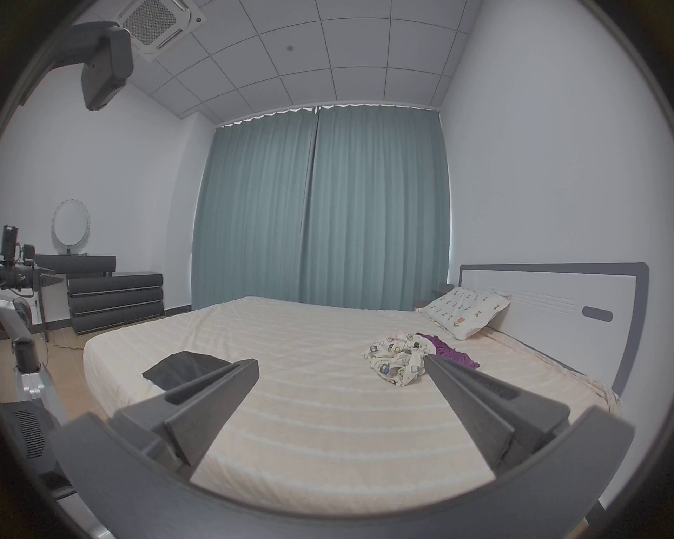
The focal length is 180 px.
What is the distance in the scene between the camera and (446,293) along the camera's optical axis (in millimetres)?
1584

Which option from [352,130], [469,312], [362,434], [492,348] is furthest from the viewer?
[352,130]

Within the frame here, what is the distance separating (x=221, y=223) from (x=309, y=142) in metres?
1.54

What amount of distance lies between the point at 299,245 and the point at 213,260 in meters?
1.26

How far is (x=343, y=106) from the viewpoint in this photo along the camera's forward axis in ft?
6.29

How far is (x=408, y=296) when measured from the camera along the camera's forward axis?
187.7cm

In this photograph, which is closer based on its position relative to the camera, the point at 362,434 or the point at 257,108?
the point at 362,434

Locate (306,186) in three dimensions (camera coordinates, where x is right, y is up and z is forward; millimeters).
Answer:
(-342, 959, 1968)

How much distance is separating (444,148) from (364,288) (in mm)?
1931

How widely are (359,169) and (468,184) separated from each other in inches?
45.47

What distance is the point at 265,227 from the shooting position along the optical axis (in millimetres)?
2063

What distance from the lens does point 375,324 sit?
1.18m

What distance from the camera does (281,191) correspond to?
6.632ft

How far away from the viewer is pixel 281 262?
2.04 meters

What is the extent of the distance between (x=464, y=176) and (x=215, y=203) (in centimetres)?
300.1

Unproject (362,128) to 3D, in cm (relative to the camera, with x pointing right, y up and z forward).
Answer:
(31.8, 175.2, 189.8)

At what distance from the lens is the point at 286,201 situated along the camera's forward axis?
6.611 ft

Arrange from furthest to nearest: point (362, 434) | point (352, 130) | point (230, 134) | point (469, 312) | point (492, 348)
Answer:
point (230, 134), point (352, 130), point (469, 312), point (492, 348), point (362, 434)

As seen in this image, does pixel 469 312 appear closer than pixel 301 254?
Yes

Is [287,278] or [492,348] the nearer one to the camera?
[492,348]

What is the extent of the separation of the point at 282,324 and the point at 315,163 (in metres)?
1.83

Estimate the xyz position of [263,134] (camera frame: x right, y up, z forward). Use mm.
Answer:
(-999, 1852, 2047)

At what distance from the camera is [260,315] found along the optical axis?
1172 millimetres
